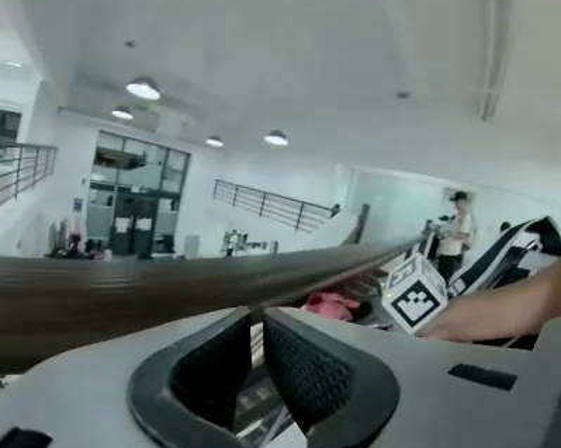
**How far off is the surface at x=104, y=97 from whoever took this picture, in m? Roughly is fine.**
4.64 m or so.

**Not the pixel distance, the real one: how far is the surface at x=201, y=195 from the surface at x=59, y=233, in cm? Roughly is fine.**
Around 548 cm.

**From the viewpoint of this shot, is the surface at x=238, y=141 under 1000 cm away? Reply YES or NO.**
YES.

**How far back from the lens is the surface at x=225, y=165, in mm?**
Estimated at 8280 mm.

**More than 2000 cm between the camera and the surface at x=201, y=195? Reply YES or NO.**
NO.

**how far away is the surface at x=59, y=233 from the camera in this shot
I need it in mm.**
About 4725 mm from the camera.

